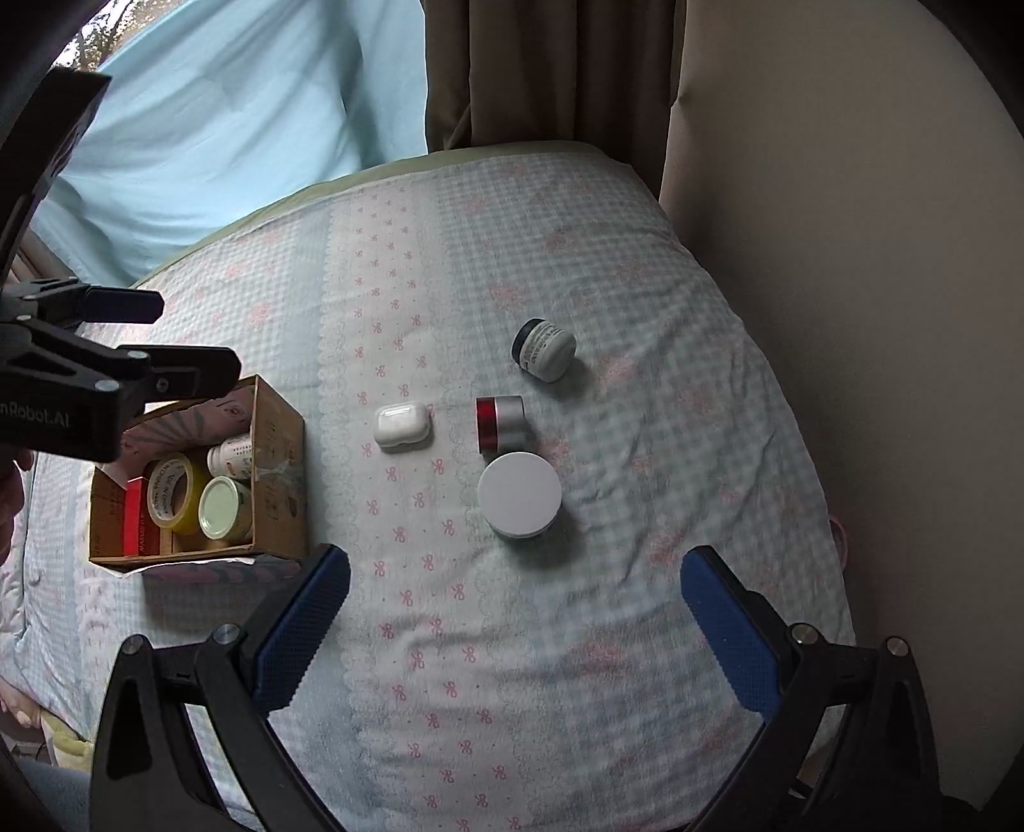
Seen from the camera, the cardboard box at <183, 425> lies at a depth of 33.9 centimeters.
The picture puts the white lid at <517, 489> at a depth of 31.6 centimeters.
The bottle at <542, 347> is approximately 5.9 centimeters in width.
